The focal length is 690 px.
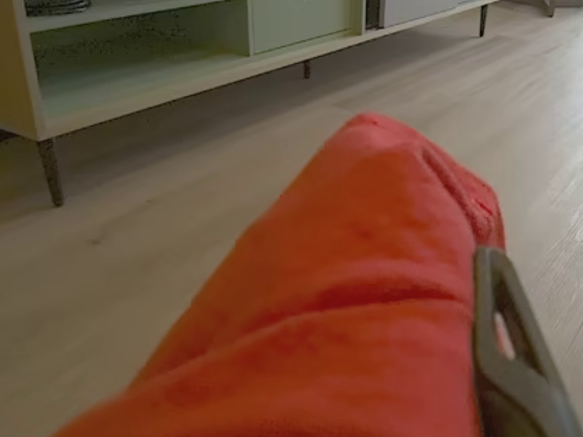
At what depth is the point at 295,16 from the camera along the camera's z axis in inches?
67.60

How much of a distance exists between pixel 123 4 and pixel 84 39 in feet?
1.273

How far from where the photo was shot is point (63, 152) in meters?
1.655

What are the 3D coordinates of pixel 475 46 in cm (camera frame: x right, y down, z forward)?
(68.7, -65.0, 249.5)

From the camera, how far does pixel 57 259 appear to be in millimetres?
1256

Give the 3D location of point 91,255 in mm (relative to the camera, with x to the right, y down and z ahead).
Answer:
(-323, 59, 1267)

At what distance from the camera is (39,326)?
1.097 m

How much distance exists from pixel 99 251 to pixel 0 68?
1.150 ft

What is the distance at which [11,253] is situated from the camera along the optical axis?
1.281m

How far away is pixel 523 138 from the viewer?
5.552 ft

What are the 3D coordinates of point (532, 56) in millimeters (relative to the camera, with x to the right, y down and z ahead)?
(884, -599, 2402)

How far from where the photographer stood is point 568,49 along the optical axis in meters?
2.485

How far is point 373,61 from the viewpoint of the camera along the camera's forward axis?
229.1 cm

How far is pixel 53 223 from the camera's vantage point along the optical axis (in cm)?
137.3
